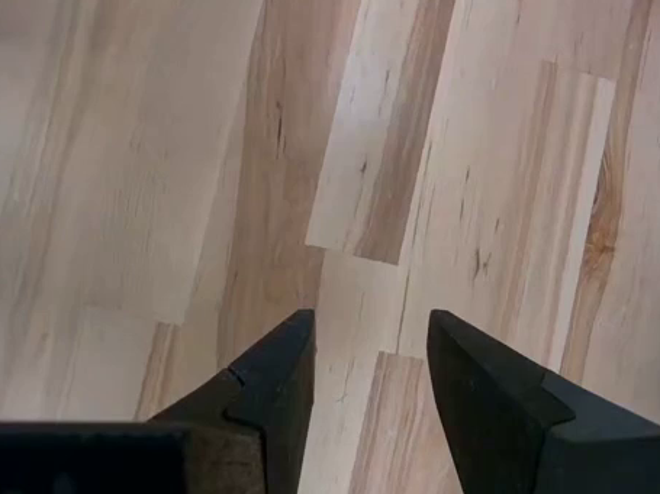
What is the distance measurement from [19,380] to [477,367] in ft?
0.68

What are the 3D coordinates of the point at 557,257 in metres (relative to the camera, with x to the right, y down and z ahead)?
(0.110, 0.005, 0.224)

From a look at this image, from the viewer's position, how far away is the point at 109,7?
0.696 feet

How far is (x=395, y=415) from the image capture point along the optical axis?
0.706 feet

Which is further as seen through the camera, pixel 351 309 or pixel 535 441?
pixel 351 309

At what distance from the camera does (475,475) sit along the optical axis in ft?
0.26

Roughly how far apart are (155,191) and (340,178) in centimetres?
8.3

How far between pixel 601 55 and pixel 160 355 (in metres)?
0.26

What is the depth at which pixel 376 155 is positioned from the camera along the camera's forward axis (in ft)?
0.72

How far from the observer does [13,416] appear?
0.664 ft

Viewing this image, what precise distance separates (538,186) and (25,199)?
0.23 meters

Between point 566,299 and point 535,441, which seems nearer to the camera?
point 535,441

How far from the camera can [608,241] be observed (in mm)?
226

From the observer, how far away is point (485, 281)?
22.1 cm

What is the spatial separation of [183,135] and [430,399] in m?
0.17

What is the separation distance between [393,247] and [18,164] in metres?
0.17

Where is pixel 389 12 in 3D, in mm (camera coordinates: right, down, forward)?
(28, -111, 222)

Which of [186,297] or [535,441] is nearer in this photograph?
[535,441]

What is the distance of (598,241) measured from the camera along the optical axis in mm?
226

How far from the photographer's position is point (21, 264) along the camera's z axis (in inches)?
8.08

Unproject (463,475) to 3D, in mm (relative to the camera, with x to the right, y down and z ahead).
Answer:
(24, 41, 83)
